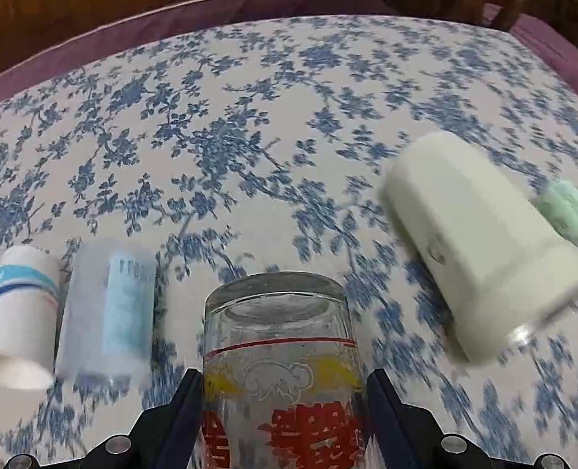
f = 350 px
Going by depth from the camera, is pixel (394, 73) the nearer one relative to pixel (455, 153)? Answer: No.
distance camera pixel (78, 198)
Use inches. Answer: 11.1
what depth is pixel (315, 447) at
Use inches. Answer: 3.2
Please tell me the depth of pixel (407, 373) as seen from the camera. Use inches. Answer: 7.6
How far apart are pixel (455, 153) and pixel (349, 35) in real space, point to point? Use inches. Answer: 13.0
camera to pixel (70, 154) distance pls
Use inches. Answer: 12.5
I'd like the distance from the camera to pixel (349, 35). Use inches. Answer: 17.2
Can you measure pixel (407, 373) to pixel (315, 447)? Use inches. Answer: 5.2
